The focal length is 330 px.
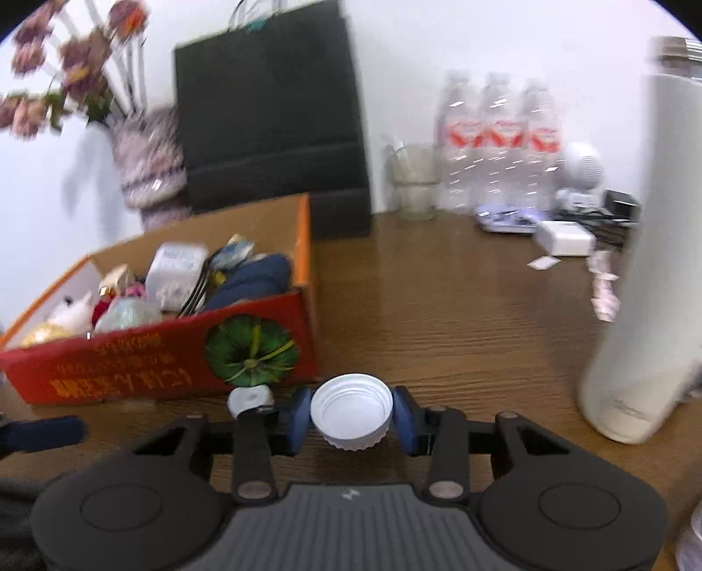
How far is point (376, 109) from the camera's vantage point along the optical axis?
0.425 metres

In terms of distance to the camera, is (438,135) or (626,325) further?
(438,135)

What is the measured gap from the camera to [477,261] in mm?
335

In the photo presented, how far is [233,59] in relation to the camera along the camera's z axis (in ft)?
1.004

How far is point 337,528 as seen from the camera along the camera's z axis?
4.6 cm

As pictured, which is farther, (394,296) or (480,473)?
(394,296)

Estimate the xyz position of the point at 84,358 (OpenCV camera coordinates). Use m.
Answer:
(-0.190, 0.030, 0.173)

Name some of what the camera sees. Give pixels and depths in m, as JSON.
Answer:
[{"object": "red box", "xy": [167, 365], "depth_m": 0.185}, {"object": "white cap", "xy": [351, 409], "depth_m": 0.124}]

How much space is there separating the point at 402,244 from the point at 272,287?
19.1cm

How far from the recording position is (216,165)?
38.7 centimetres

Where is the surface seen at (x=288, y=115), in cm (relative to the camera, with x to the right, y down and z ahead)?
(-7.9, -24.9, 34.5)

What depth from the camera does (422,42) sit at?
0.347 m

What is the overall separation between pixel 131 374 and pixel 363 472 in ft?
0.550

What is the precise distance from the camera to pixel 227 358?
0.614 feet

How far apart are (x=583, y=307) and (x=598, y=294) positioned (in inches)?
1.39

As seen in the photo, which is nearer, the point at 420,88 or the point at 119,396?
the point at 119,396

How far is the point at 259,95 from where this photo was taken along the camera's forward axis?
33.2 cm
